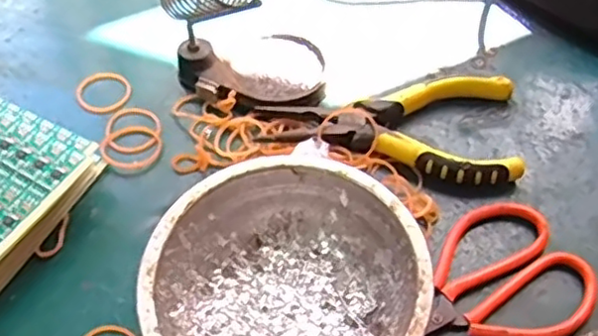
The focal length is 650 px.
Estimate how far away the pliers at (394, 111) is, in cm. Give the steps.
Edge pixels: (256, 109), (524, 169)
Real size across the view ≈ 16.3 cm
Size in pixels = √((524 - 256)² + (169 - 109)²) = 275 px
Depth = focal length × real size / size in pixels = 650 × 16.3 / 275 = 38.5 cm
